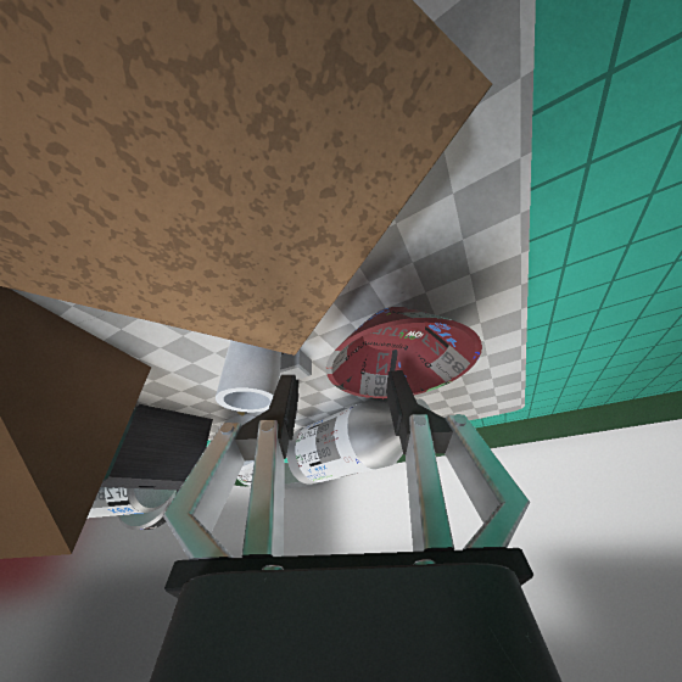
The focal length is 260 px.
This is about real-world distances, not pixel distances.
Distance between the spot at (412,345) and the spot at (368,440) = 3.7 inches
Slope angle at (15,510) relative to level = 43 degrees
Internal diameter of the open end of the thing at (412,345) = 3.0 inches
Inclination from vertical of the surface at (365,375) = 40 degrees
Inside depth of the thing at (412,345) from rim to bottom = 0.9 inches
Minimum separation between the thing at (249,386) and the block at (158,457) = 5.3 inches
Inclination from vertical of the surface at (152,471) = 0 degrees
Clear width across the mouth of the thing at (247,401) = 1.0 inches
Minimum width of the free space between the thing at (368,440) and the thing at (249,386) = 3.7 inches
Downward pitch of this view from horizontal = 36 degrees
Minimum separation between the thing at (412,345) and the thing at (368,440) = 1.4 inches
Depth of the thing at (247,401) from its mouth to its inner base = 1.5 inches
